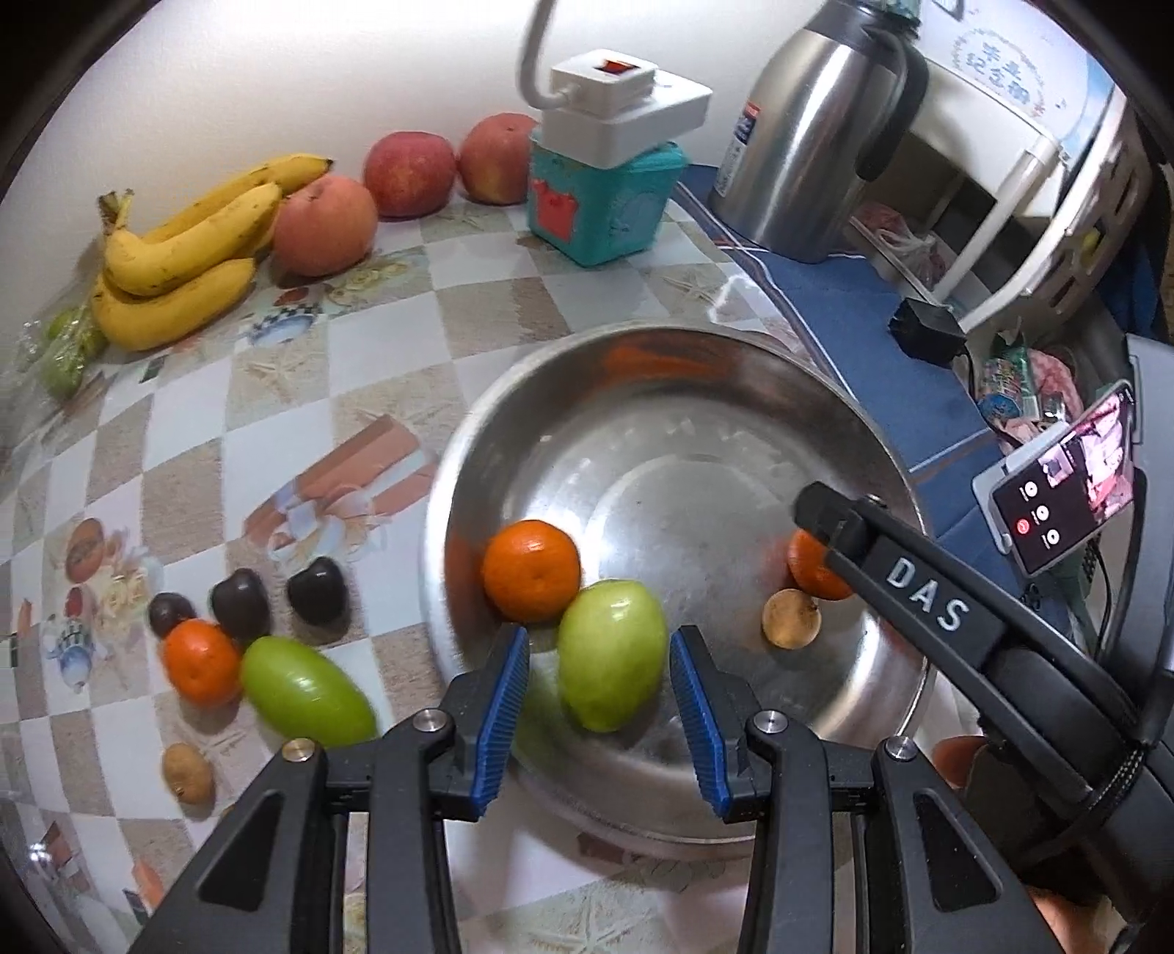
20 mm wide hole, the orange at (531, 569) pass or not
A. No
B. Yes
A
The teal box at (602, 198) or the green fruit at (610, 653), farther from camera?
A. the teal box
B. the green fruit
A
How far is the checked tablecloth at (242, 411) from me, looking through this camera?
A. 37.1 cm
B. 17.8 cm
B
